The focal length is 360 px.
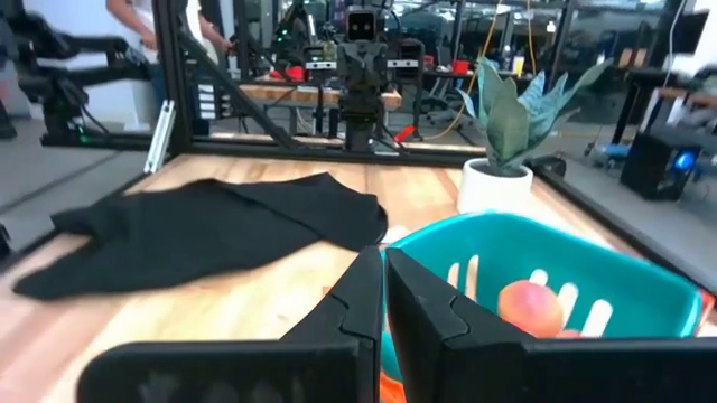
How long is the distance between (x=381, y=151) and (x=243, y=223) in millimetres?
391

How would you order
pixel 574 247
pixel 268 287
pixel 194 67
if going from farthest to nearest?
1. pixel 194 67
2. pixel 268 287
3. pixel 574 247

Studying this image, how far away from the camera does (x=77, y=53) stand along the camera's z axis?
695 mm

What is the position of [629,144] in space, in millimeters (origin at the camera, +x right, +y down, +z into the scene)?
(2813, -565, 3718)

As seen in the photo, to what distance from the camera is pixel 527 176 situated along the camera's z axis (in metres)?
0.505

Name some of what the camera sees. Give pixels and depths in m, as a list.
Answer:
- container [560, 281]: 0.320 m

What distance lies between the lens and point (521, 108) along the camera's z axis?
428 millimetres

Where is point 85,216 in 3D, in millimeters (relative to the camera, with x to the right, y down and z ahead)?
(-312, 19, 418)

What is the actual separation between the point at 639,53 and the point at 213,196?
4.383m

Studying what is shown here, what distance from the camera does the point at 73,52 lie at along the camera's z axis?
0.686m

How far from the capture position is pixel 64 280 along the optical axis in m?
0.340

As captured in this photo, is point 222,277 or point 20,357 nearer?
point 20,357

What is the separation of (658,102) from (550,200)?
3.786m

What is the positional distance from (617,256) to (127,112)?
429.8 cm

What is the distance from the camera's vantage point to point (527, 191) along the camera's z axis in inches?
20.26

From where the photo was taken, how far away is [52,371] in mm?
261

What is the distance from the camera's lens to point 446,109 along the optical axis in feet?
15.075

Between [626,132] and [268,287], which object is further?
[626,132]
